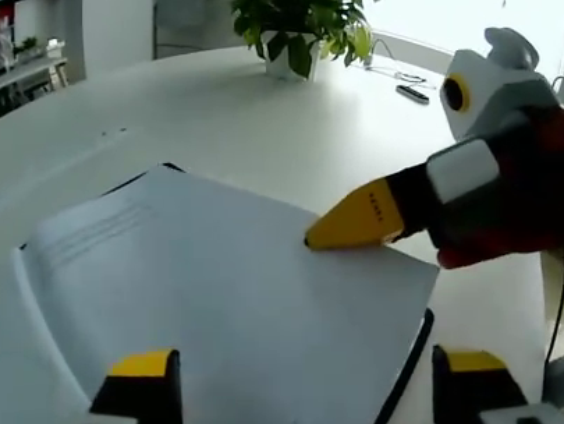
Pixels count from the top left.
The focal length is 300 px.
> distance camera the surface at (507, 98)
0.4 feet
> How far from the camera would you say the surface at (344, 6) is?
1.9 feet
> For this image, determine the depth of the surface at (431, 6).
5.2 feet
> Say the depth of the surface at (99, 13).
5.6 feet
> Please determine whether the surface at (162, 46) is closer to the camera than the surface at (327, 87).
no
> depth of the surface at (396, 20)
5.8 feet
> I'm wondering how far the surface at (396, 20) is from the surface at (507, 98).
7.5 feet
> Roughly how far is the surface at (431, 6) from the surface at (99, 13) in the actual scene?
8.7 feet
